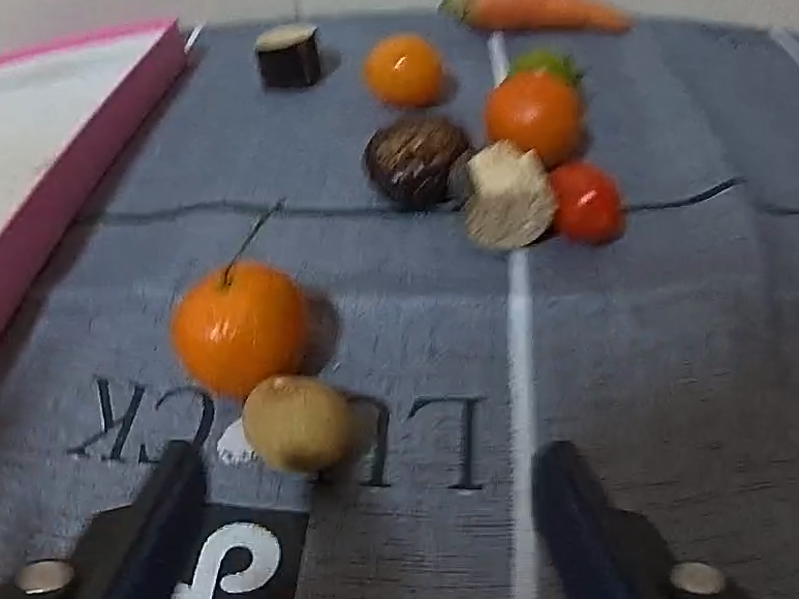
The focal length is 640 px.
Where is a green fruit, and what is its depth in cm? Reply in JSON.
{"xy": [546, 65], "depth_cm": 25.5}
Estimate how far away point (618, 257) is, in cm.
20.3
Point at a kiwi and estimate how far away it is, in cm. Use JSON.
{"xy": [298, 422], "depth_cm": 15.1}
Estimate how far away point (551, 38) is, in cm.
33.9
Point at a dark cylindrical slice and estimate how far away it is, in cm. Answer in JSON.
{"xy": [290, 57], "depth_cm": 31.0}
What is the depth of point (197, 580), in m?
0.141
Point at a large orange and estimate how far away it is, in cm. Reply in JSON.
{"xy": [239, 329], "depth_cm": 16.6}
